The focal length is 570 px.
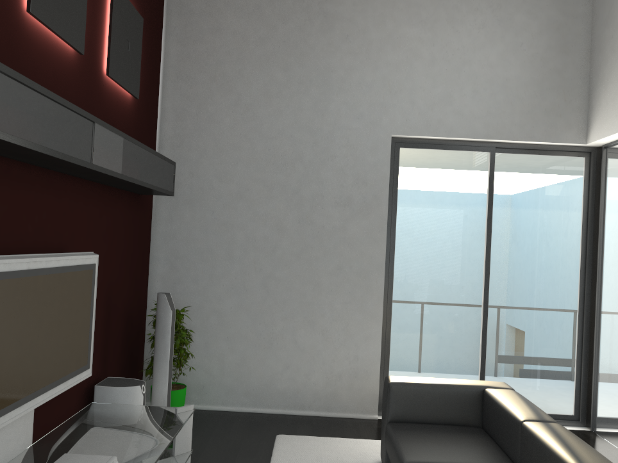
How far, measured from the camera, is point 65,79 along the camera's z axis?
349 cm

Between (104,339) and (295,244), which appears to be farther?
(295,244)

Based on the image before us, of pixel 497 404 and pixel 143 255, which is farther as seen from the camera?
pixel 143 255

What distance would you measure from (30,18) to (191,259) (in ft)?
9.17

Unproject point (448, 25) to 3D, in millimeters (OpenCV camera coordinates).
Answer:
(1335, -1970, 5444)

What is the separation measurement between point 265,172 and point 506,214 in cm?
237

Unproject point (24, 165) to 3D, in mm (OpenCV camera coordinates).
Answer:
(-1533, -355, 3060)

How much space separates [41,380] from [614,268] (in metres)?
4.66

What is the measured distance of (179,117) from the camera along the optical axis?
5.47 meters

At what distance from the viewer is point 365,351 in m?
5.39

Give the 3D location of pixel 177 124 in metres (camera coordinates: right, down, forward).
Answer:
(-1.26, -1.03, 5.47)

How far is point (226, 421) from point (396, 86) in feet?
11.4

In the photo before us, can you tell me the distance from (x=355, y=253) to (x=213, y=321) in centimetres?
150

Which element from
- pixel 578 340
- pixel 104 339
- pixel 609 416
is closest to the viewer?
pixel 104 339

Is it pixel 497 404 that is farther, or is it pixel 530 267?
pixel 530 267

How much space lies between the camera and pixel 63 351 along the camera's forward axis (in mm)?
3209

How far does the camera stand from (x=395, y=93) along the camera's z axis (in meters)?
5.44

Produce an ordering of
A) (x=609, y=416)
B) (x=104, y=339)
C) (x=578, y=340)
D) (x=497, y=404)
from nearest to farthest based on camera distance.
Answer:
(x=497, y=404)
(x=104, y=339)
(x=609, y=416)
(x=578, y=340)

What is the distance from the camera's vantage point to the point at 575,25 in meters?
5.43

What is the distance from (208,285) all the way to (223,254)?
33 centimetres

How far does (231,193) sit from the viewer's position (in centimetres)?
544

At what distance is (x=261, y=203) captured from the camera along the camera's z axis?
544 cm

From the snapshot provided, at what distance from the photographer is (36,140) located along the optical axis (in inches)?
102
